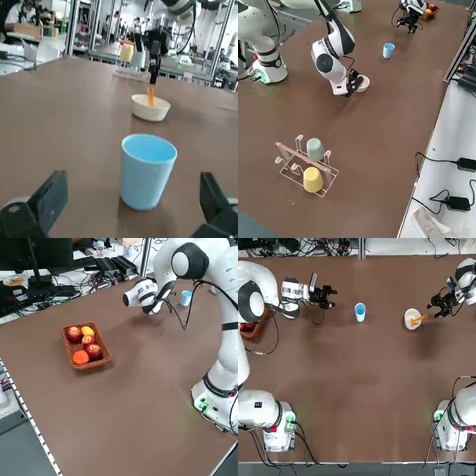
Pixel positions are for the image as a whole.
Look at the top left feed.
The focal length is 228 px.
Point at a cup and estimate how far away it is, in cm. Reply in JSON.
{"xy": [147, 170], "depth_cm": 28.5}
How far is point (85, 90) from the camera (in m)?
0.812
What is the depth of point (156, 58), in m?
1.122
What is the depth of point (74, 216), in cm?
27.9
